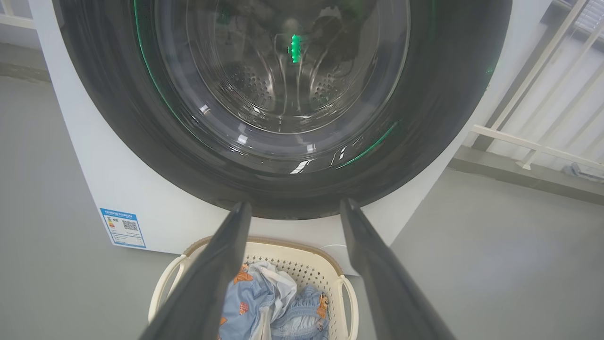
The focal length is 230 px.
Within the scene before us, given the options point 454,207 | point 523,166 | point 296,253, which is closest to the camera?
point 296,253

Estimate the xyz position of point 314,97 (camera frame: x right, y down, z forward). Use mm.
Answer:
(18, -130, 350)

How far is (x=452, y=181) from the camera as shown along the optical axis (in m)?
1.201

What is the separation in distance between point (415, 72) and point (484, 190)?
1.263 m

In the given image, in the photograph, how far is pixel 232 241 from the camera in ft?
0.278

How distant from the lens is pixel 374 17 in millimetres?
268

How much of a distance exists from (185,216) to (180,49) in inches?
11.12

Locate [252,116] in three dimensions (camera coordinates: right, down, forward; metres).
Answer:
(-0.079, -0.104, 0.362)

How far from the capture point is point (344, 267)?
21.78 inches

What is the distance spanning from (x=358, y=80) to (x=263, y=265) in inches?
15.06

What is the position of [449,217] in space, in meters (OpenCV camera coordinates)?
(0.596, 0.139, 0.931)

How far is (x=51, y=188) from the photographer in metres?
0.581

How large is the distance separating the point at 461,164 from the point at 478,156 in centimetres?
20.0

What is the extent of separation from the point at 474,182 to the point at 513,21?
1.237 meters

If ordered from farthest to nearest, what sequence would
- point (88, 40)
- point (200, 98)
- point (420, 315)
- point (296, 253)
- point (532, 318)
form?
point (532, 318), point (296, 253), point (200, 98), point (88, 40), point (420, 315)

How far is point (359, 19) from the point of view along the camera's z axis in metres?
0.275

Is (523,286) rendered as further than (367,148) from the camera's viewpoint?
Yes

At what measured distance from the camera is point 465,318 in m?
0.582

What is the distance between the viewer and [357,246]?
81 mm

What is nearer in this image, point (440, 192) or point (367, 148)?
point (367, 148)

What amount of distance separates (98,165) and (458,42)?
0.530 meters

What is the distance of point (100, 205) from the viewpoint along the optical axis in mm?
416
